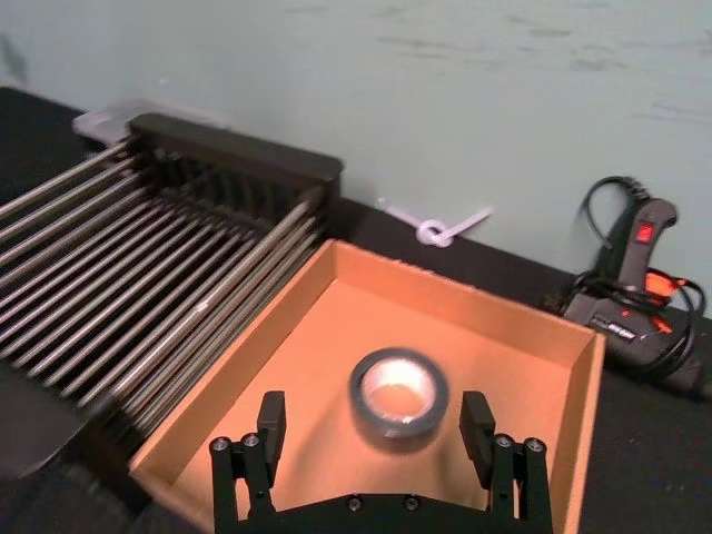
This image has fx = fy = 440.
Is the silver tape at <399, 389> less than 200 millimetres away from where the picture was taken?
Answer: no
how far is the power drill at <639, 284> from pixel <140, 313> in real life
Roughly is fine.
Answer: 349 millimetres
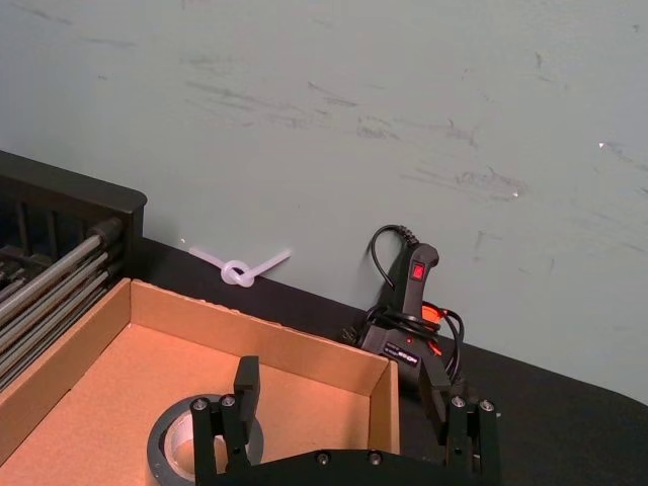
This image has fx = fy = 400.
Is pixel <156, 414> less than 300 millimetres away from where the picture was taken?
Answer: yes
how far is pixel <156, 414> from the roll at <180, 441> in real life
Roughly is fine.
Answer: 28 millimetres
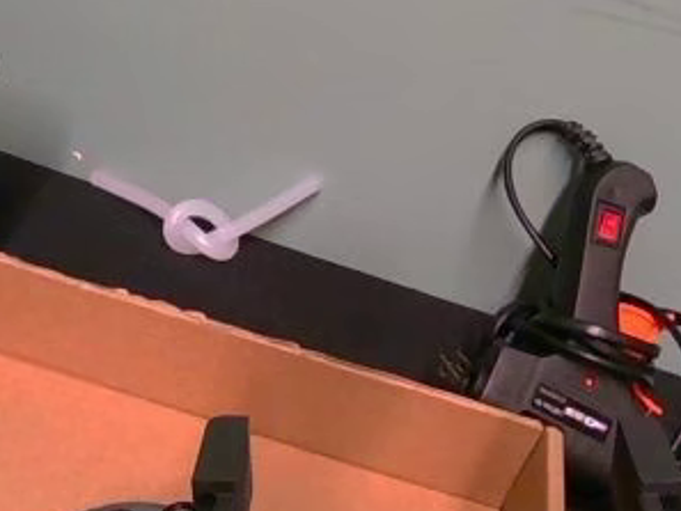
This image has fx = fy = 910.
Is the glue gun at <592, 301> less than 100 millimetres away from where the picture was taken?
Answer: no
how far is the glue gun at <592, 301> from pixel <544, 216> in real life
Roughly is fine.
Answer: 57 millimetres
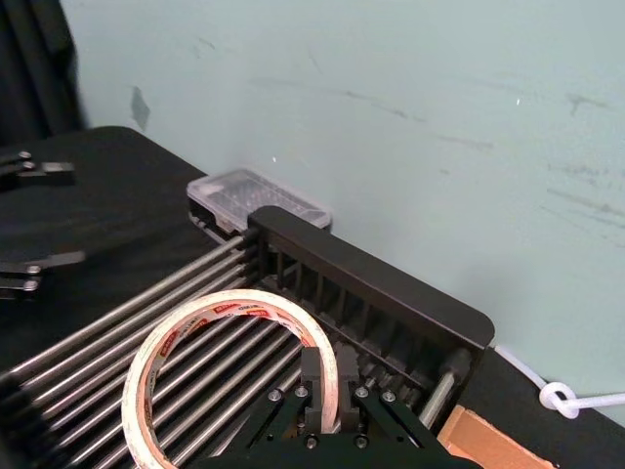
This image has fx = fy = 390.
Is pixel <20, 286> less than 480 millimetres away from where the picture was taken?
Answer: yes
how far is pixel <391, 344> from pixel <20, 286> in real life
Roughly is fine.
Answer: 250 millimetres
